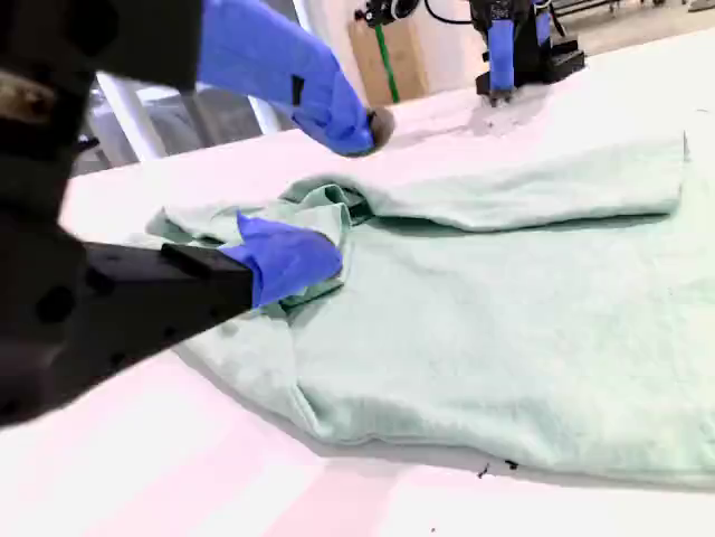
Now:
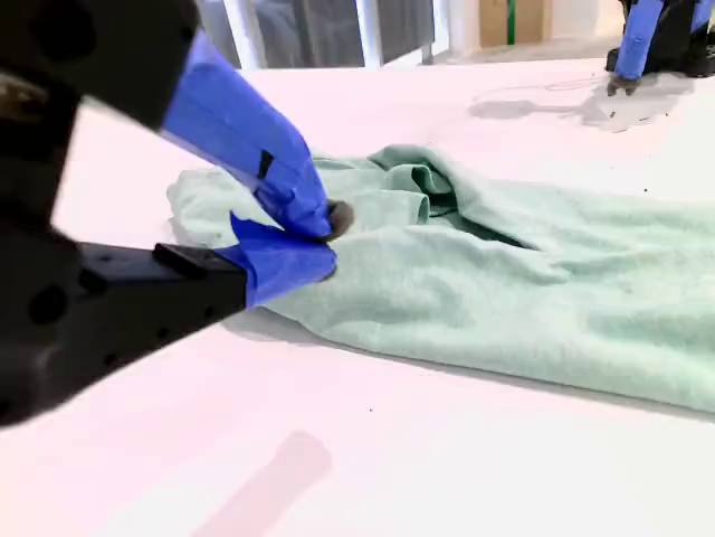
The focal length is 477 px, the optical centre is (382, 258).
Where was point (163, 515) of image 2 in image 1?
out of view
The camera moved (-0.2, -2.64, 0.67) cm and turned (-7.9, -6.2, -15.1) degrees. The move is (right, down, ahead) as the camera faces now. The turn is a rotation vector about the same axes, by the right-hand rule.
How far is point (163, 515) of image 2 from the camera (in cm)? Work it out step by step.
Same point in image 1: out of view, so can't triangulate
Depth ≈ 12.6 cm
